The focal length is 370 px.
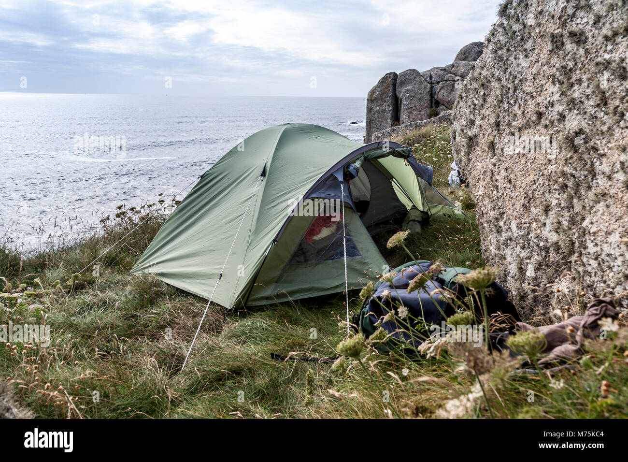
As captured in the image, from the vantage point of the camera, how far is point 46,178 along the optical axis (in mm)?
22969

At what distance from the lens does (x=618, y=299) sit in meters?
2.15

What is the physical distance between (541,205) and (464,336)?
1684mm

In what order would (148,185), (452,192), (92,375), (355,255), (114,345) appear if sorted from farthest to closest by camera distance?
(148,185), (452,192), (355,255), (114,345), (92,375)

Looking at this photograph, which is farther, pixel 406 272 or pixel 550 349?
pixel 406 272

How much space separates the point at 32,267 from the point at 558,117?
25.9 ft

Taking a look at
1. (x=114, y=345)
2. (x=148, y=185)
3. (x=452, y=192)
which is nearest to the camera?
(x=114, y=345)

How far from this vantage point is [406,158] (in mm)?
5645

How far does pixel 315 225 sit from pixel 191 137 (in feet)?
162

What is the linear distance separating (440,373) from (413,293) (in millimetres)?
938

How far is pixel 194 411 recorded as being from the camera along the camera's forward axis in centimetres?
282

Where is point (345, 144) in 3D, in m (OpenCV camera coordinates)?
(0.50, -1.39, 5.92)

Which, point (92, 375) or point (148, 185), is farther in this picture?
point (148, 185)

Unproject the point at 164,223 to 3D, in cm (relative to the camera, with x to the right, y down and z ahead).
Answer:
(-245, -11, 602)

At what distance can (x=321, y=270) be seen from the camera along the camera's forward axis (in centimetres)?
477

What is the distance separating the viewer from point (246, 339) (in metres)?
3.89

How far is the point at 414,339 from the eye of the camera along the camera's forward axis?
8.52ft

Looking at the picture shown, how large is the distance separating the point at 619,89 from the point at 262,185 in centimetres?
392

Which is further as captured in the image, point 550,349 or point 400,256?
point 400,256

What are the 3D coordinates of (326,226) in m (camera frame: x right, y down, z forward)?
(0.17, -0.06, 4.91)

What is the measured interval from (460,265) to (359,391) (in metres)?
2.95

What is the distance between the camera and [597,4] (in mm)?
2408

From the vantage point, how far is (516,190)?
320cm
